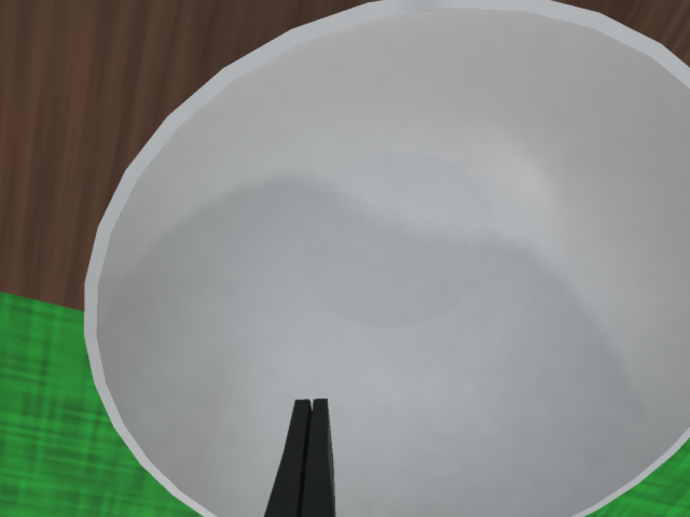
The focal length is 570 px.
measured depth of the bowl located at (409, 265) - 8.5 inches
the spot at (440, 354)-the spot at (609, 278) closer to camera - the spot at (609, 278)
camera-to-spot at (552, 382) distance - 8.4 inches
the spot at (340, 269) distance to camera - 8.5 inches
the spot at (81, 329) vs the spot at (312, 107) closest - the spot at (312, 107)
